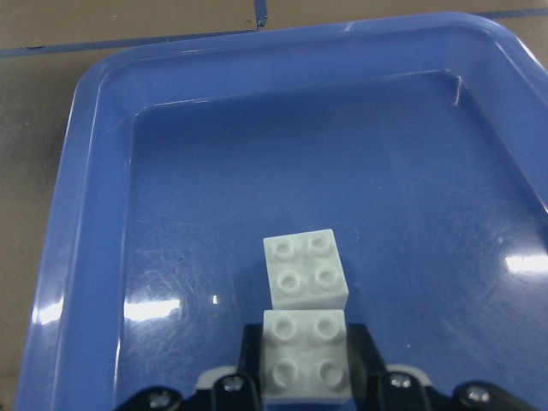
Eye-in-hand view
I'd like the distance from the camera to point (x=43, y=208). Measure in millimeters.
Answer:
219mm.
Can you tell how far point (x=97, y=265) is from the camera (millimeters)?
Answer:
179mm.
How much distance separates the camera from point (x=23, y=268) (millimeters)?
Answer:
199mm.
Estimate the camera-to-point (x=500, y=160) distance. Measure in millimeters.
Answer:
225mm.
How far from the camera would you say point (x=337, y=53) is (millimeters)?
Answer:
255mm.
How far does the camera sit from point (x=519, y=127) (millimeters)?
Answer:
222mm.
